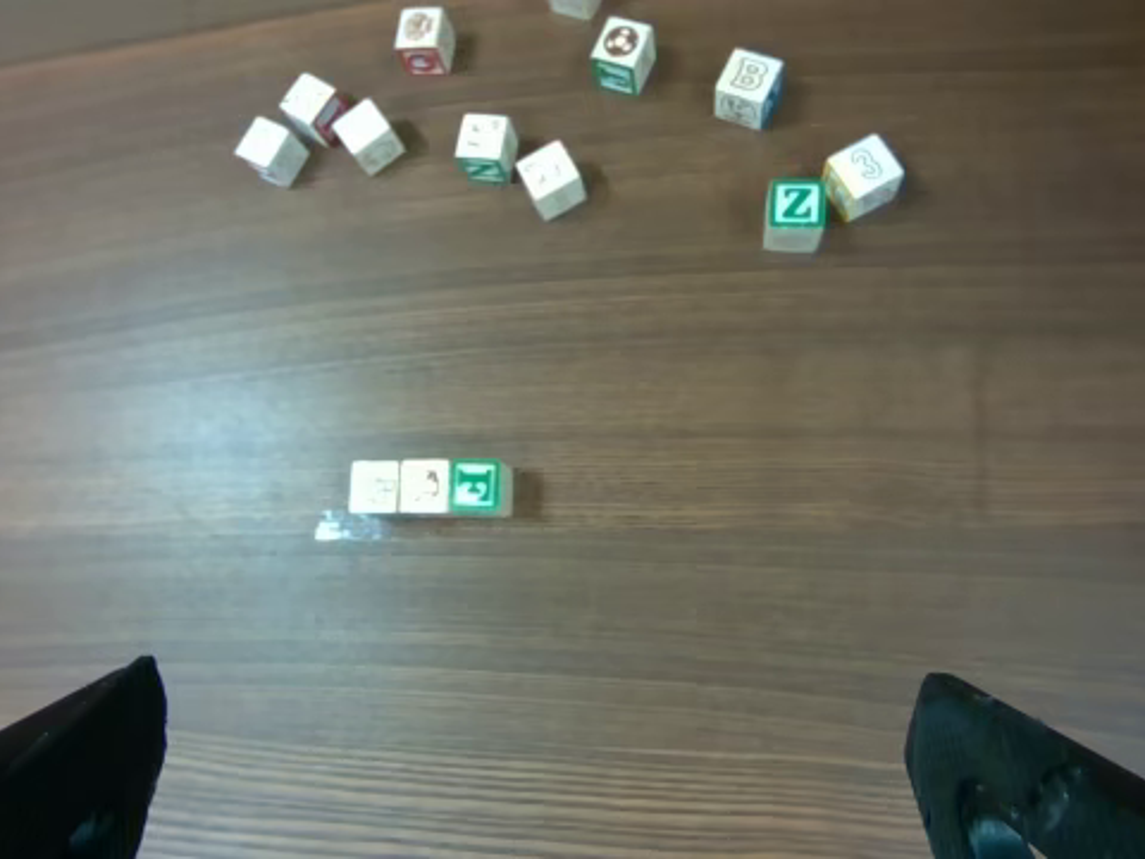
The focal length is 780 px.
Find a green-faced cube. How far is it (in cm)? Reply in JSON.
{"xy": [795, 194], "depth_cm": 43.2}
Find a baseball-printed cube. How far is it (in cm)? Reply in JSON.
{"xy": [864, 175], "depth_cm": 42.7}
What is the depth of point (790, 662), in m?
0.41
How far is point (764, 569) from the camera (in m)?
0.42
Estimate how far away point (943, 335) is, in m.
0.43
